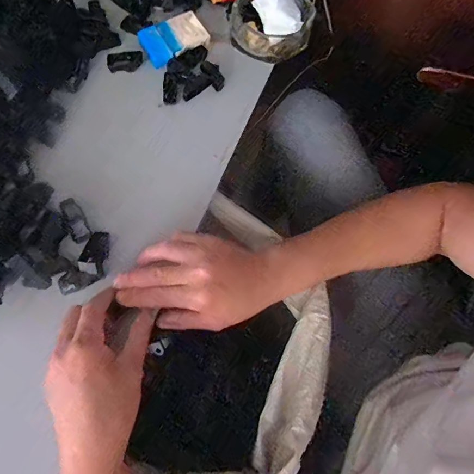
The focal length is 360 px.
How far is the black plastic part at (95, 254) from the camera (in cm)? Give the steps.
Edge pixels: (100, 231), (89, 274)
Real size ≈ 5.0 cm
Size in the image = √((100 - 89)² + (274 - 231)²) = 44 px
Distance from the camera = focal length · real size / size in the image = 360 · 5.0 / 44 = 40.9 cm
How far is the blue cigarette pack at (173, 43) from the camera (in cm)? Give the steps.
Edge pixels: (144, 53), (201, 23)
Real size ≈ 9.1 cm
Size in the image = √((201 - 144)² + (53 - 23)²) = 64 px
Distance from the camera = focal length · real size / size in the image = 360 · 9.1 / 64 = 51.2 cm
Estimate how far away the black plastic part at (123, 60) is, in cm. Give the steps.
Edge pixels: (106, 63), (143, 60)
Real size ≈ 5.2 cm
Size in the image = √((143 - 106)² + (63 - 60)²) = 37 px
Distance from the camera = focal length · real size / size in the image = 360 · 5.2 / 37 = 50.6 cm
